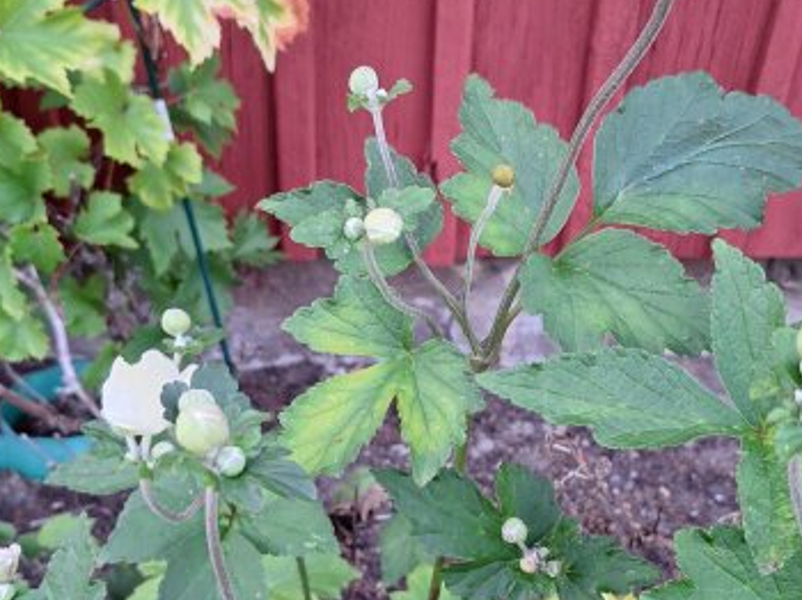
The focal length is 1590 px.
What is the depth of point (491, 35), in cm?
113.1
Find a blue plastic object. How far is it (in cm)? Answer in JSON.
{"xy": [24, 443], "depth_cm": 114.1}
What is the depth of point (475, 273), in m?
1.291
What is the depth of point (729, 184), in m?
0.603
